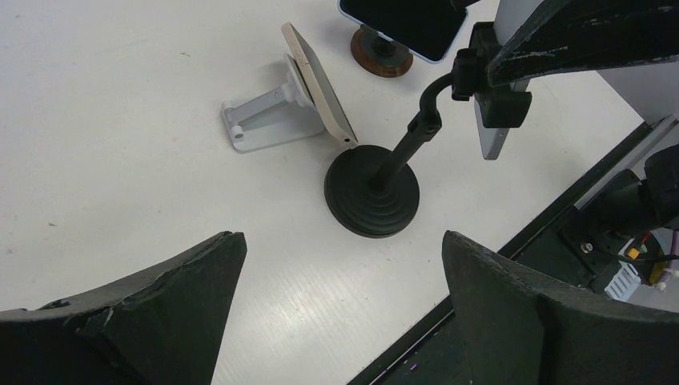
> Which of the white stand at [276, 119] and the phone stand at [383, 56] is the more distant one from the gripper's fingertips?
The phone stand.
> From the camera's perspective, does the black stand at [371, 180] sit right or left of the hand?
Right.
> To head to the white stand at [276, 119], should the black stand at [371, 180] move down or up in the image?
Up.
